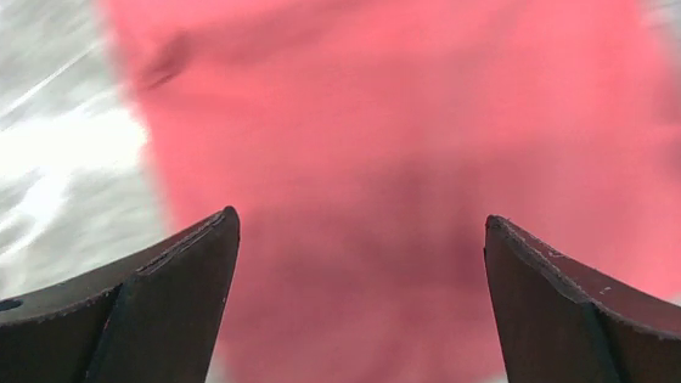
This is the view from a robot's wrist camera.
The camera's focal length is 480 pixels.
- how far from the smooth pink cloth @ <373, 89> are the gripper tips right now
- About 0.089 m from the smooth pink cloth @ <373, 89>.
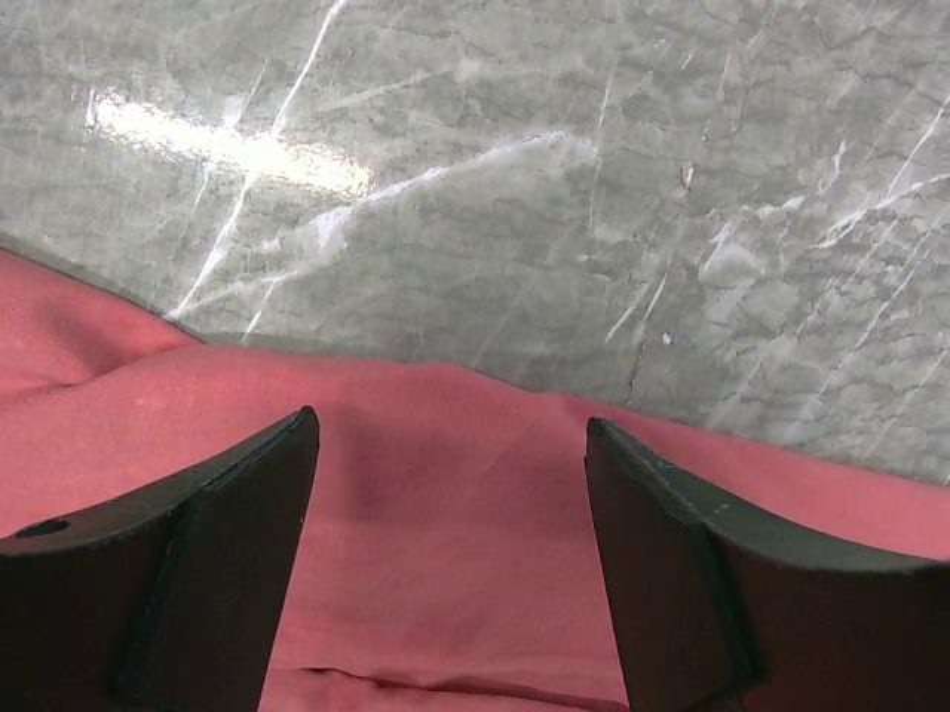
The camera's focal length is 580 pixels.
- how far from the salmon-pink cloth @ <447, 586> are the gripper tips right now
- About 0.076 m from the salmon-pink cloth @ <447, 586>.
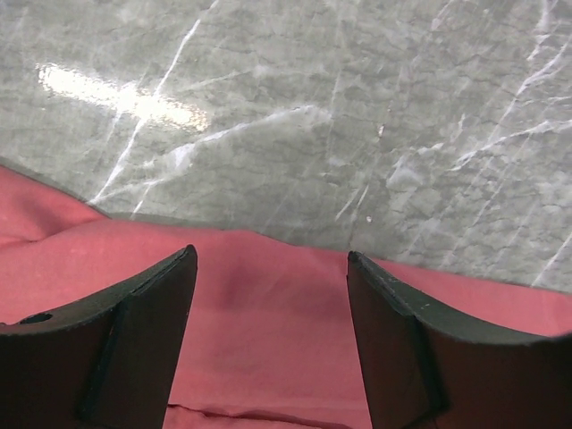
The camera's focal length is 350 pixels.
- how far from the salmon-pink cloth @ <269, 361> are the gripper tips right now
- About 0.102 m from the salmon-pink cloth @ <269, 361>.
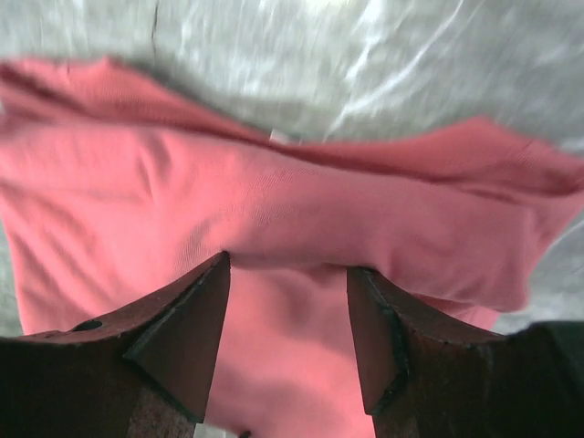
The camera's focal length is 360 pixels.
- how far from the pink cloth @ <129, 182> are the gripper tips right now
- About 0.075 m from the pink cloth @ <129, 182>.
